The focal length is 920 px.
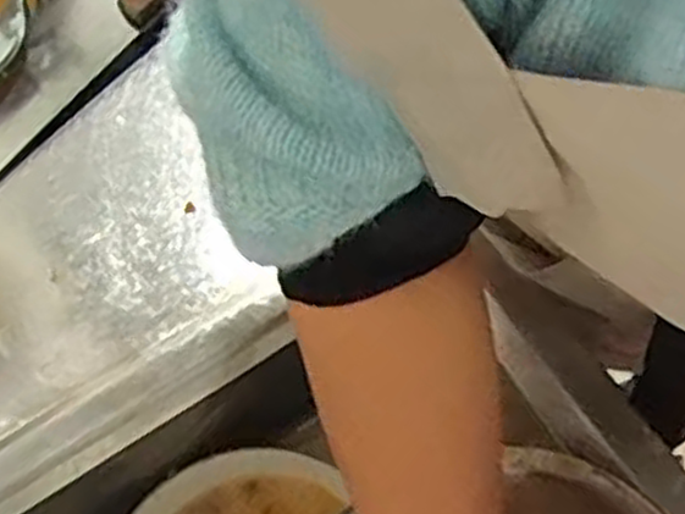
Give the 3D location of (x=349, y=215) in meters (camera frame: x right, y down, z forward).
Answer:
(0.002, -0.013, 0.290)

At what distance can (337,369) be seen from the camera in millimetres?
351

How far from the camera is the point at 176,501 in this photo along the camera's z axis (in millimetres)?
603

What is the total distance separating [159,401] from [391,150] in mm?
269

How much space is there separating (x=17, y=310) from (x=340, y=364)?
24.4 centimetres

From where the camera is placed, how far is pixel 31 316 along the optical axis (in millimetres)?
514

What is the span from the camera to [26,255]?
525 mm

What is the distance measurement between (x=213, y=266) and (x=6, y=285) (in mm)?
117

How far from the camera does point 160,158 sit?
54.4 cm

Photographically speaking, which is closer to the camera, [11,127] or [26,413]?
[26,413]

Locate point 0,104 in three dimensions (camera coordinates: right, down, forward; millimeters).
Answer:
(-209, -93, 554)

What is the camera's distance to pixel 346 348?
0.35 metres

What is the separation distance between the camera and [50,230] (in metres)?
0.53

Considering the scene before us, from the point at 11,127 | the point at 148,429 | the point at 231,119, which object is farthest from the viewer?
the point at 11,127

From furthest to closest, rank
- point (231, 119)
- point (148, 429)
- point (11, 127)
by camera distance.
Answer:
point (11, 127) → point (148, 429) → point (231, 119)

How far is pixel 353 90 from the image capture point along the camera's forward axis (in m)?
0.26

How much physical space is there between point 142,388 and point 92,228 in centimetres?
10.1

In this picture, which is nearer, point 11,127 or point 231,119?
point 231,119

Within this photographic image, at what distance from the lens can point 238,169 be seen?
0.29m

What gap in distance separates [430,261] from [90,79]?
311 mm

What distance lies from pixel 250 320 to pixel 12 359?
5.16 inches

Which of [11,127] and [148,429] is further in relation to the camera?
[11,127]

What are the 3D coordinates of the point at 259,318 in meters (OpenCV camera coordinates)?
(-0.046, 0.032, 0.508)
